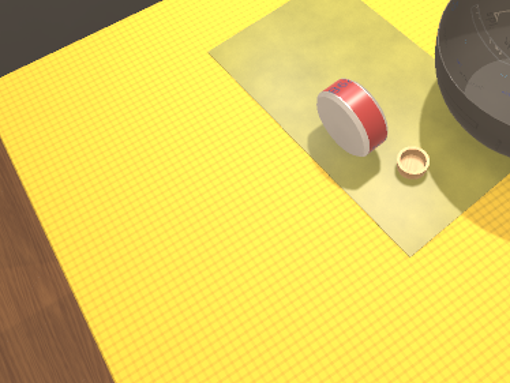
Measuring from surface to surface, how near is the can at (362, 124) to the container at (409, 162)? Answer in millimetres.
21 mm
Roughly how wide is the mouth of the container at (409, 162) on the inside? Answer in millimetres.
29 mm
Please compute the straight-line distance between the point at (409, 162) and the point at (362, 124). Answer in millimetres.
90 mm
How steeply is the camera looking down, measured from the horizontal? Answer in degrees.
62 deg
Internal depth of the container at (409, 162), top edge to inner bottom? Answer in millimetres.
11 mm
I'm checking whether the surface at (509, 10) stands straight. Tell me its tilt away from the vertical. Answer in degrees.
23 deg
